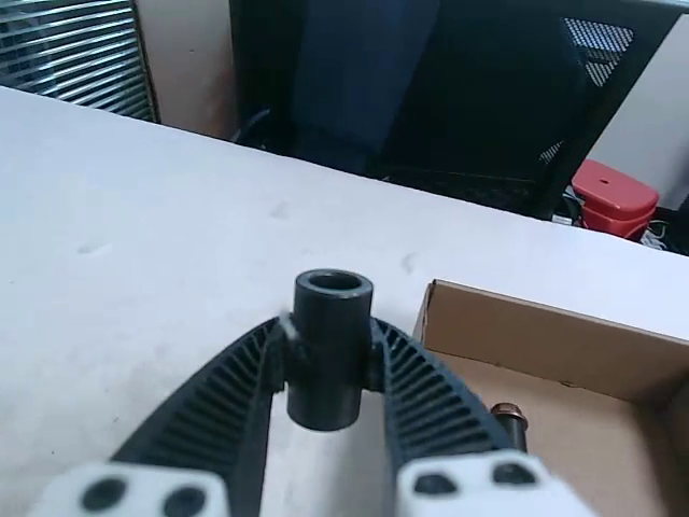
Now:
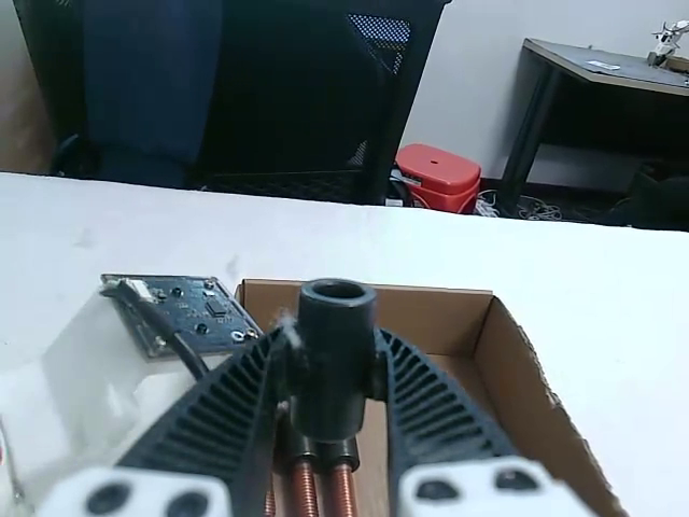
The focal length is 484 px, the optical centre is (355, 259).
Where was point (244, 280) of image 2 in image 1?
[436, 281]
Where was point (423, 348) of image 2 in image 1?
[605, 390]
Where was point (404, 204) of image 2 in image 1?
[573, 223]
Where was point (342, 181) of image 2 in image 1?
[511, 189]
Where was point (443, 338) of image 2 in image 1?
[632, 384]
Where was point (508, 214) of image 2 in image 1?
[679, 250]
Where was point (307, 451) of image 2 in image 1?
hidden
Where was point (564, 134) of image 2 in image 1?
out of view
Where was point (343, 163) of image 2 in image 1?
[517, 171]
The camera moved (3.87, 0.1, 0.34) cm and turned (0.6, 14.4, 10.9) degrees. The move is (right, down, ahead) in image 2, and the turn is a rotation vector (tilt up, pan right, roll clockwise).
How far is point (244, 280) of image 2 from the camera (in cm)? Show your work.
Same point in image 1: (436, 281)
Lens distortion: small
Without the rotation = (436, 281) rotated by (-0.6, -14.4, -10.9) degrees = (317, 282)
Shift in x = 317 - 244 = 73 px
Pixels from centre = 317 - 355 = -38 px
Depth = (focal length * move right - pixels from centre * move ahead) / shift = (484 * 3.87 - (-38) * 0.34) / 73 = (1873.08 - (-12.92)) / 73 = 1886 / 73 = 25.8 cm
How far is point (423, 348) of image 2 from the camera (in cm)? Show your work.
Same point in image 1: (605, 390)
Lens distortion: small
Without the rotation = (605, 390) rotated by (-0.6, -14.4, -10.9) degrees = (485, 349)
Shift in x = 485 - 423 = 62 px
Pixels from centre = 485 - 355 = 130 px
Depth = (focal length * move right - pixels from centre * move ahead) / shift = (484 * 3.87 - 130 * 0.34) / 62 = (1873.08 - 44.2) / 62 = 1828.88 / 62 = 29.5 cm
